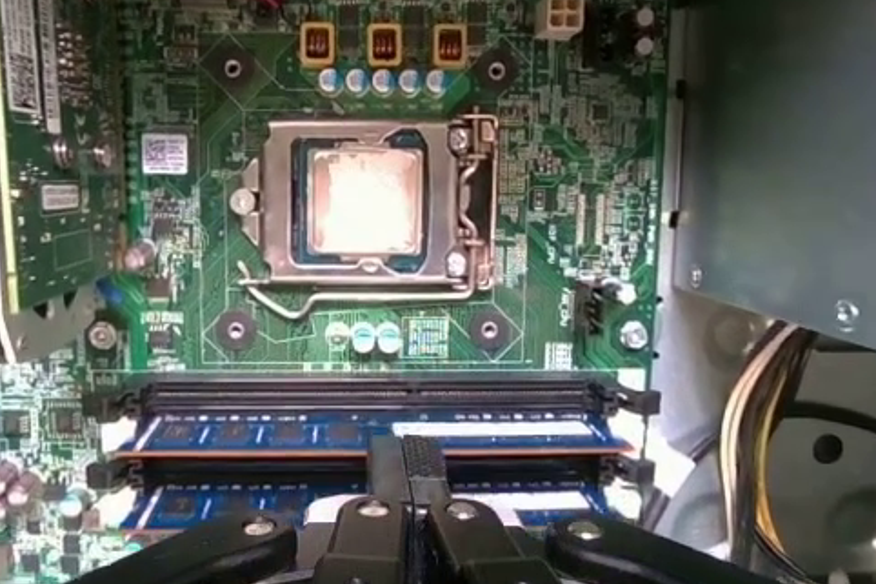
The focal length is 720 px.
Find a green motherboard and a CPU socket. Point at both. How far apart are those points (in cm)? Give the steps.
Green motherboard: at (362, 146), depth: about 20.3 cm
CPU socket: at (349, 206), depth: about 20.4 cm
Offset across the image: about 1.7 cm
Depth offset = 20.4 - 20.3 = 0.1 cm
Total distance = sqrt(offset across the image^2 + depth offset^2) = sqrt(1.7^2 + 0.1^2) = 1.7 cm
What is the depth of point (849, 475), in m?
0.233
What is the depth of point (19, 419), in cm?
21.3
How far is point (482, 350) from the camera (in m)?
0.215
